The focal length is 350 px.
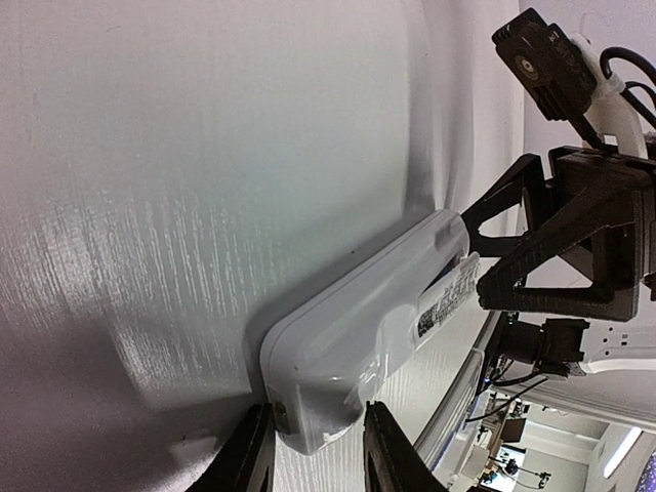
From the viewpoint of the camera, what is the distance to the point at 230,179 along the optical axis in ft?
0.241

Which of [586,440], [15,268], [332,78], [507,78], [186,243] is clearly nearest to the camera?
[15,268]

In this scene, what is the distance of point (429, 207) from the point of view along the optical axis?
0.169 meters

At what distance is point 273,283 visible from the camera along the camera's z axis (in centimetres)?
9.0

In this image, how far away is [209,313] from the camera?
0.246ft

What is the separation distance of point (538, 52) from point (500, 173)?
0.760 feet

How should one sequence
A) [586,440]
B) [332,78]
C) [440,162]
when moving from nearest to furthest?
[332,78]
[440,162]
[586,440]

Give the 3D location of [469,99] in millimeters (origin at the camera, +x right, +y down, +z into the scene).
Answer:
(101, -93, 206)

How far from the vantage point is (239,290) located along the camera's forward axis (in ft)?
0.266

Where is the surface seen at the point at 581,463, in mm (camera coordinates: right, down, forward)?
(3586, 3053, 3128)

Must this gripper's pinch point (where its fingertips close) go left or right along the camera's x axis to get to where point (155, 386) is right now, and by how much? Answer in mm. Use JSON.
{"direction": "left", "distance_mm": 35}

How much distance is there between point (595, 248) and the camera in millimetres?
119

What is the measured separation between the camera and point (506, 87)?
323 mm

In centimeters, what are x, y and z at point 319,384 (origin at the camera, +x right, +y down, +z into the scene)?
(0.0, 3.6, 8.3)

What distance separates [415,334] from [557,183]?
0.445ft

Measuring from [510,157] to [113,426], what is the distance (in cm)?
44.2

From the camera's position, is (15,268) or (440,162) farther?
(440,162)

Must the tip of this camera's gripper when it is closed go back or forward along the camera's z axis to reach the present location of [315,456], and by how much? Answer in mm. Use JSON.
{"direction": "forward", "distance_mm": 32}

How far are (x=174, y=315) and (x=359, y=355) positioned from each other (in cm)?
5.0

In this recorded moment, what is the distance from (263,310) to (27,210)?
0.201 ft

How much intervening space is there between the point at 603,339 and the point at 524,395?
38.2 cm

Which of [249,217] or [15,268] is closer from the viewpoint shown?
[15,268]

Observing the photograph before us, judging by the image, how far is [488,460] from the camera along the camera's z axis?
6.796 feet

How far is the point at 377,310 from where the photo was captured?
10.2 cm

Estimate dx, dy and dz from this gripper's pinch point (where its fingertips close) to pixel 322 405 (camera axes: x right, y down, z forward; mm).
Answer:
(1, -9, -8)

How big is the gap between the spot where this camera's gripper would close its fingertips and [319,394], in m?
0.017

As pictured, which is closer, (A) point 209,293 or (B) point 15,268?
(B) point 15,268
